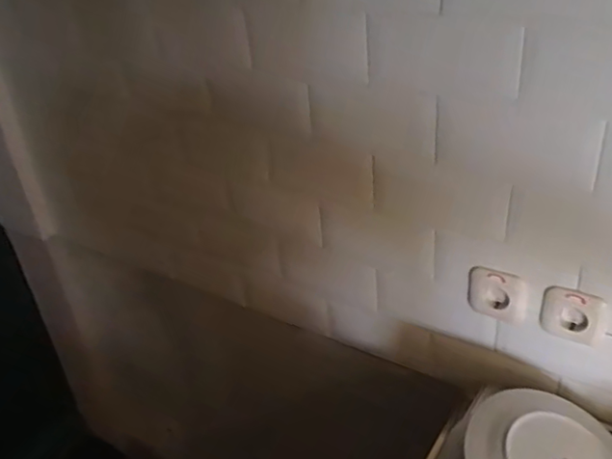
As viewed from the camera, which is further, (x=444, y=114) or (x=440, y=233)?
(x=440, y=233)

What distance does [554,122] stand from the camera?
2.302 ft

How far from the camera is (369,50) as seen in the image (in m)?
0.799

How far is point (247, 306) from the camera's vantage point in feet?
4.053

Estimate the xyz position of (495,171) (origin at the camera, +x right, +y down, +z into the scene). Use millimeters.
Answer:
(243, -75, 772)

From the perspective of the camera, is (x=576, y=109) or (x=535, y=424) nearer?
(x=576, y=109)

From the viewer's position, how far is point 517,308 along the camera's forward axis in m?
0.848

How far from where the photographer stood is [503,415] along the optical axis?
0.773m

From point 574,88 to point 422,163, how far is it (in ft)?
0.729

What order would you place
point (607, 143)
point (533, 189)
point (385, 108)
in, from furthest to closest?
point (385, 108) > point (533, 189) > point (607, 143)

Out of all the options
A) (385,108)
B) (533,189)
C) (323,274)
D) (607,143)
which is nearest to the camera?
(607,143)

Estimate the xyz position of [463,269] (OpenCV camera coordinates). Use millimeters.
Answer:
(226, 58, 868)

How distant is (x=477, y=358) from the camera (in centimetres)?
93.7

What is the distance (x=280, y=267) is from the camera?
1197mm

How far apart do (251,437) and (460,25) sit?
36.34 inches

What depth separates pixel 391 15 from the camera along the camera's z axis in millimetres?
758

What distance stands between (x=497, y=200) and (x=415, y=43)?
0.744 feet

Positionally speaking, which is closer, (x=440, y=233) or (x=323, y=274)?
(x=440, y=233)

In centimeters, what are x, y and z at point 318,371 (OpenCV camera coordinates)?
(2.5, 28.4, 120.9)

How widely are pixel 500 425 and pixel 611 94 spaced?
420 millimetres

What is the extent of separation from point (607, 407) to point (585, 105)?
442mm

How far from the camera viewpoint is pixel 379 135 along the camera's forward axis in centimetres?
86.4

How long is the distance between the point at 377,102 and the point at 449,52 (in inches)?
5.26
